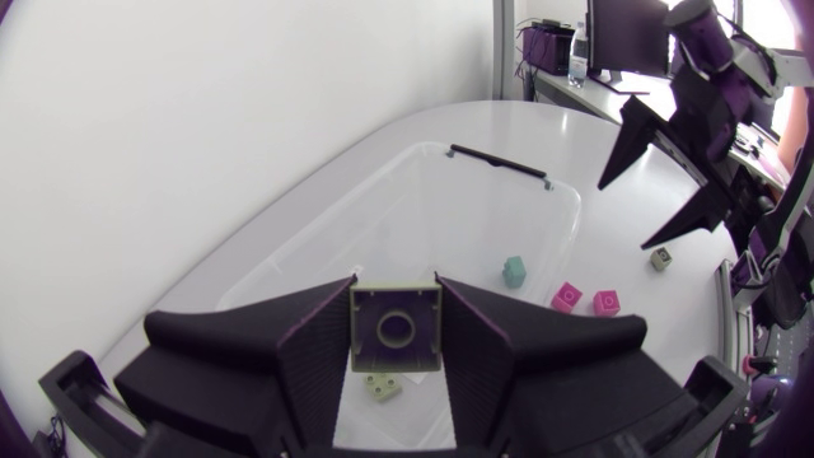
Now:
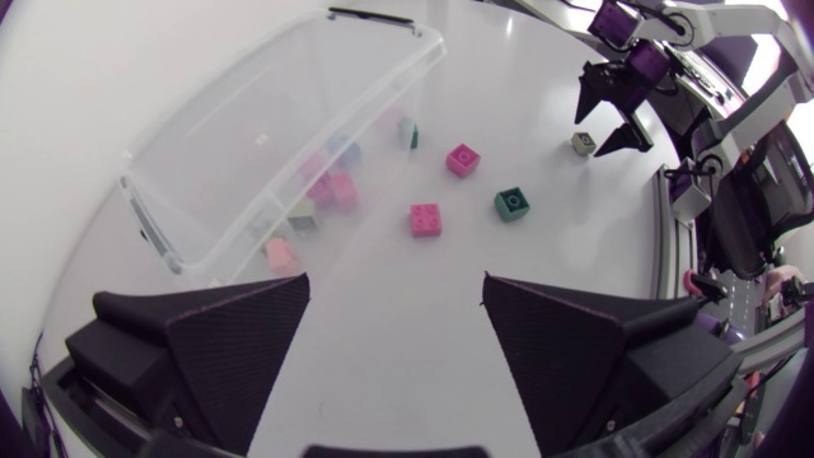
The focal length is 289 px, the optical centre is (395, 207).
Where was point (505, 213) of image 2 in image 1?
hidden
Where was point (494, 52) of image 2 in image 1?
[568, 164]
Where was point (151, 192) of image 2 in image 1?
hidden
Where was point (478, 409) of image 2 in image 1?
out of view
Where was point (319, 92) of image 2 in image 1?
[426, 228]
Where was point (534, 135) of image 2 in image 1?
[619, 255]
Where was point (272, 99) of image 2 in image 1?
[386, 242]
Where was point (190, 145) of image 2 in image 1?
hidden
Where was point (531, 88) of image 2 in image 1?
[608, 202]
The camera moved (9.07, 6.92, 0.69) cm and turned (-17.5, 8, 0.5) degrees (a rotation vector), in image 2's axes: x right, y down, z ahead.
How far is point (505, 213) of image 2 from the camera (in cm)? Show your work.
In image 1: hidden, so can't triangulate
Depth by eye ≈ 31.6 cm
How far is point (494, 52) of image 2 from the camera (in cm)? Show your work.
In image 1: (568, 164)
Lens distortion: too large to triangulate
Depth by eye ≈ 53.8 cm
